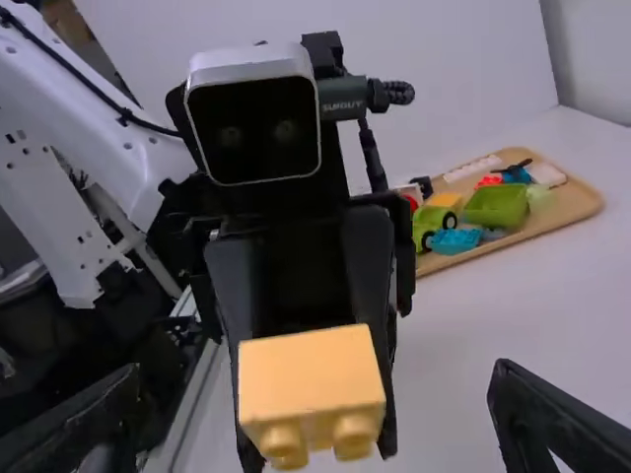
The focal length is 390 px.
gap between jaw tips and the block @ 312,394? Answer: 9 millimetres
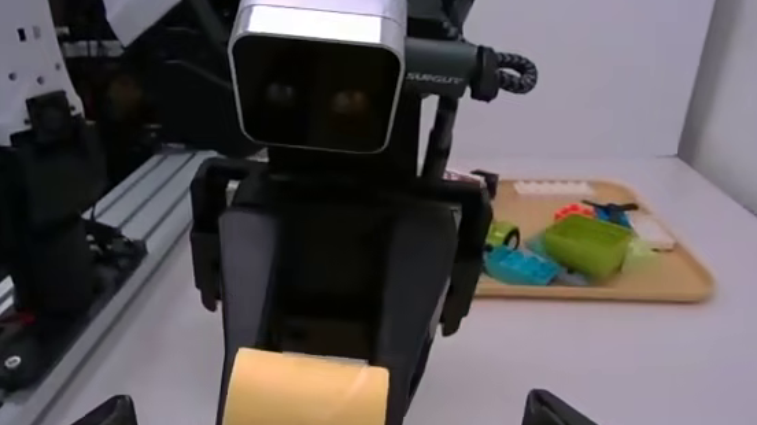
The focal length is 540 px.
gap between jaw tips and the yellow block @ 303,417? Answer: 10 millimetres
